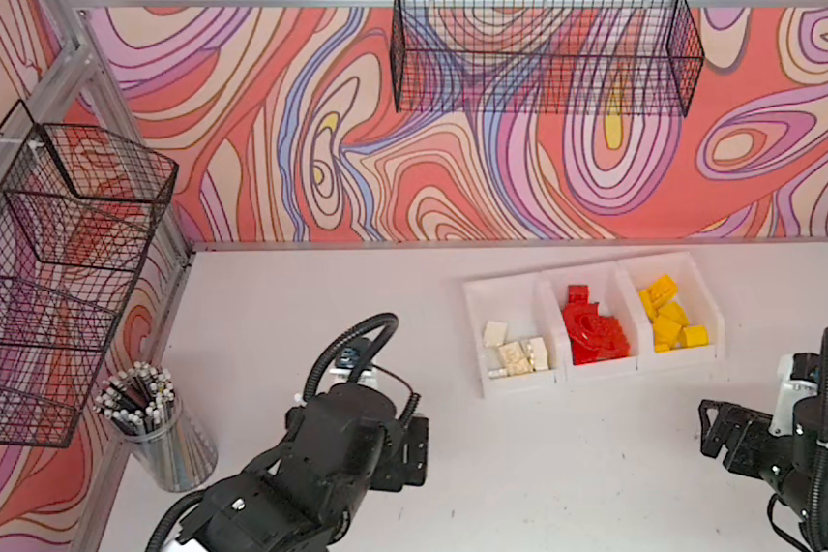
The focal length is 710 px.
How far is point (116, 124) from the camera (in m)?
1.062
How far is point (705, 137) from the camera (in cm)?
114.2
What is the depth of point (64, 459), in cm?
91.6
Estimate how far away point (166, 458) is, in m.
0.888
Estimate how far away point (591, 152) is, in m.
1.161
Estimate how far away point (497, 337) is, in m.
1.094
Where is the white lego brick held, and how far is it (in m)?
(514, 357), 1.068 m
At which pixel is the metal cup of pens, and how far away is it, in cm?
(140, 402), 85.4 cm
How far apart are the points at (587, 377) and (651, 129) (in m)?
0.418
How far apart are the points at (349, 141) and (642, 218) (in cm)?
51.6
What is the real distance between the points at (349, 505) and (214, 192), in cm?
80.4
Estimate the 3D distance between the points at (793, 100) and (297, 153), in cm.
78.1
